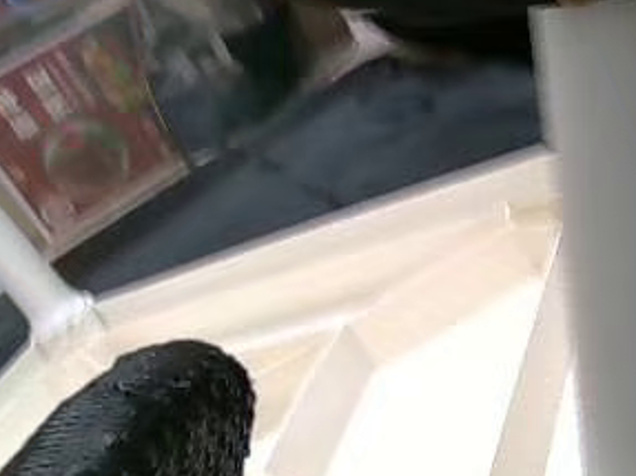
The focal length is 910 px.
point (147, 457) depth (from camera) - 0.078 metres.
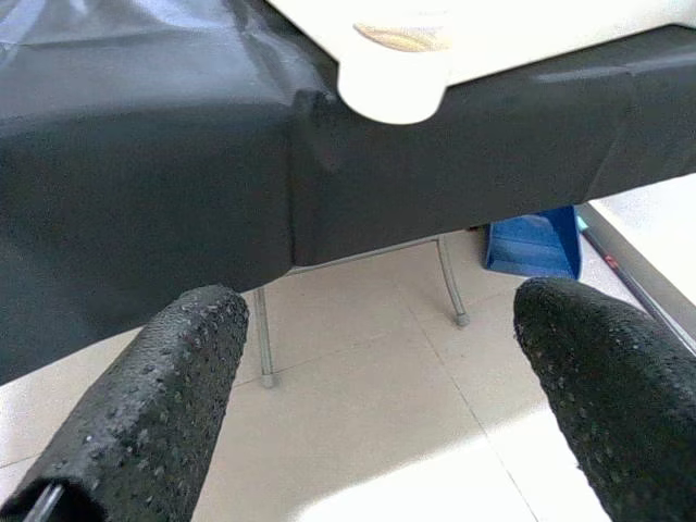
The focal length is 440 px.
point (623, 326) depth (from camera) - 0.072 metres.
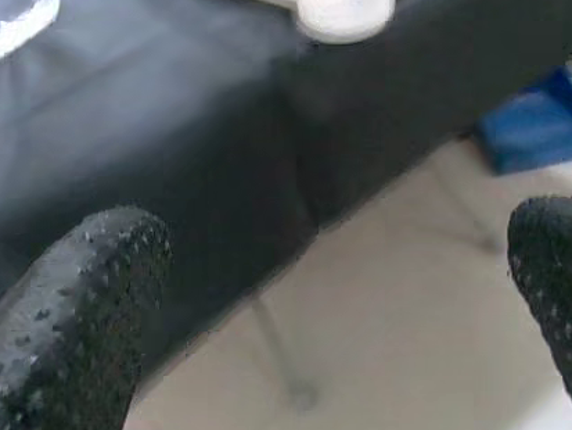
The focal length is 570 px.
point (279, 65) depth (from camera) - 0.288 metres.
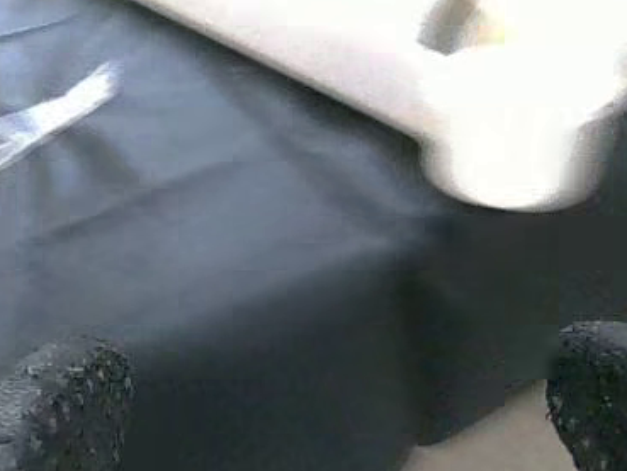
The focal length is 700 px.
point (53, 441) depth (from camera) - 0.071 metres.
